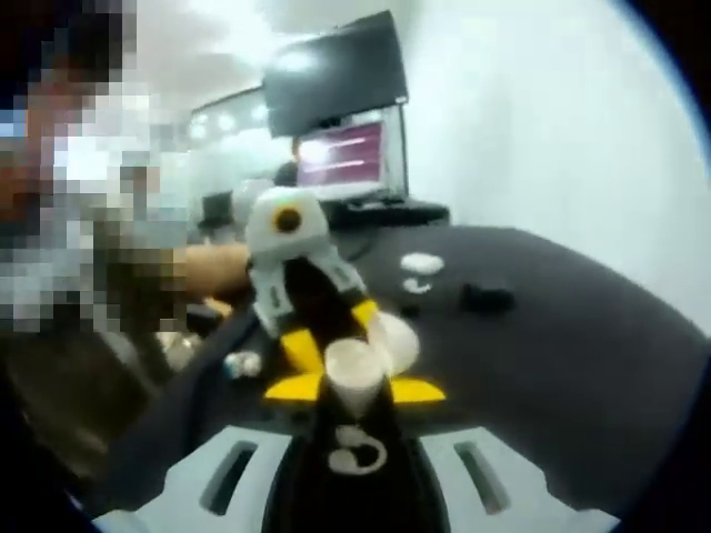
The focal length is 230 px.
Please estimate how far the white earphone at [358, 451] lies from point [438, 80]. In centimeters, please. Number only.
163.3
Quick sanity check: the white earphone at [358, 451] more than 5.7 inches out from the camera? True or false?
False.
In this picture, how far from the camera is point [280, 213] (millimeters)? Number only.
189
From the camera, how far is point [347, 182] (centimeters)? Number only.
78.6
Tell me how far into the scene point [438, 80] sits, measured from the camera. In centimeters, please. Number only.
102.8
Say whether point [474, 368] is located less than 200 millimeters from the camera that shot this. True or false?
True.
